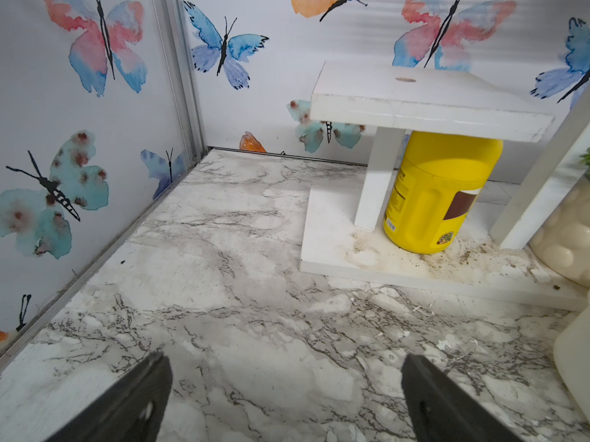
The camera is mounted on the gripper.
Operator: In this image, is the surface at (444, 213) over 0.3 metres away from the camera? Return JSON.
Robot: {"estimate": false}
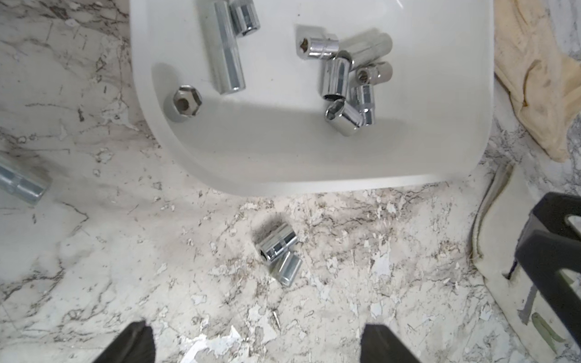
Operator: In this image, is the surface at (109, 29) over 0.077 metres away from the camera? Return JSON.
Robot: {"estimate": true}
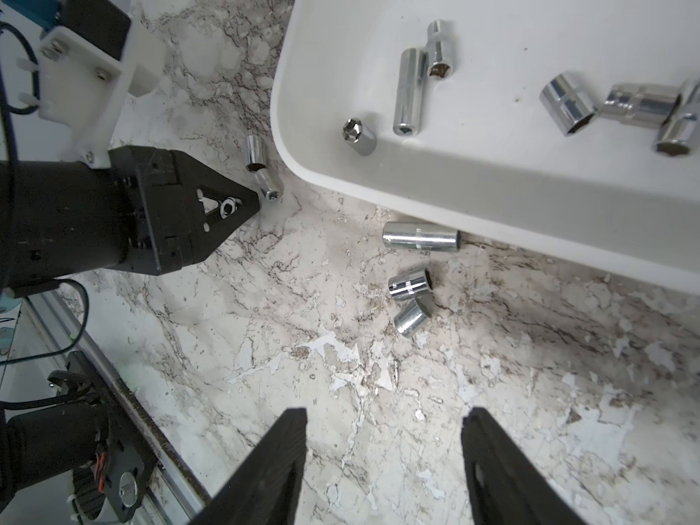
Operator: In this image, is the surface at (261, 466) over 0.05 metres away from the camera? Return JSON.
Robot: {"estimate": true}
